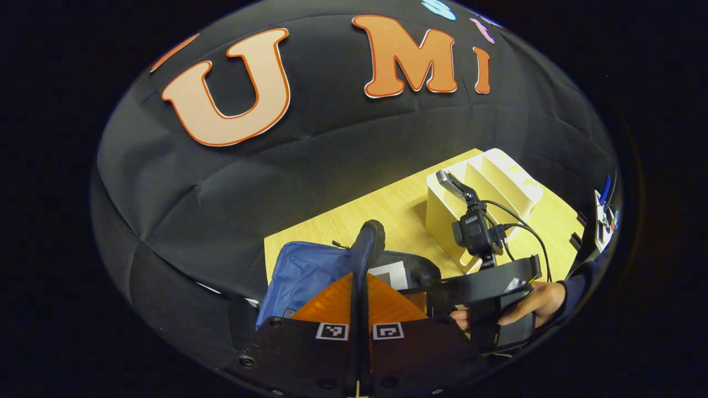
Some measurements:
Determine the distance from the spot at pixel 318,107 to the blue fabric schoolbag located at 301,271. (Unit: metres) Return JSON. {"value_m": 0.428}
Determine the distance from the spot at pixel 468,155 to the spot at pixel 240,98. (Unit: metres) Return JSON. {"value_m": 0.907}
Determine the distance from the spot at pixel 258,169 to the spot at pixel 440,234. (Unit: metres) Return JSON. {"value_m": 0.520}
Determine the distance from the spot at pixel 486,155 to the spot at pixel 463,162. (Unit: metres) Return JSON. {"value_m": 0.119}
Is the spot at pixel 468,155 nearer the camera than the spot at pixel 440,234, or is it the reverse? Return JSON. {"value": "spot at pixel 440,234"}
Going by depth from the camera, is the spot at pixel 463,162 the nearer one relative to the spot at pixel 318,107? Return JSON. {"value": false}
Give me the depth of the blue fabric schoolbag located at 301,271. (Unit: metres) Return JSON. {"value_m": 0.366}
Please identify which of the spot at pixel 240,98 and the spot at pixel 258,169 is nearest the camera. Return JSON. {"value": "spot at pixel 240,98"}
